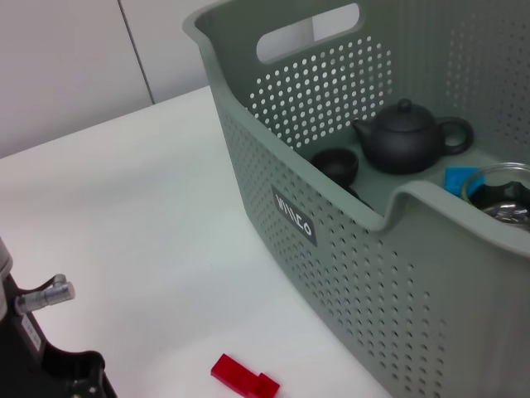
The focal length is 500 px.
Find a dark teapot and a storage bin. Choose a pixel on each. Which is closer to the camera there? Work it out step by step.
Dark teapot: pixel (403, 141), depth ≈ 48.4 cm
Storage bin: pixel (418, 279), depth ≈ 22.8 cm
Compare the depths: 22.8 < 48.4
Closer to the camera: storage bin
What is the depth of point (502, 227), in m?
0.169
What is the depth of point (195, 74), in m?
0.767
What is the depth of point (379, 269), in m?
0.255
